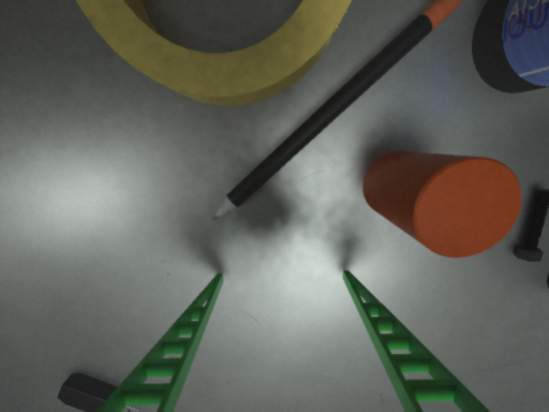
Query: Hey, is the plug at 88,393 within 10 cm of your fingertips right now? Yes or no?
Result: No.
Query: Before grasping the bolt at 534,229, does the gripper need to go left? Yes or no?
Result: No.
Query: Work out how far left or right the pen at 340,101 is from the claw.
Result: For the pen at 340,101: 2.4 cm to the right.
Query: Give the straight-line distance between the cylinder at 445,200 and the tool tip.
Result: 8.6 cm away.
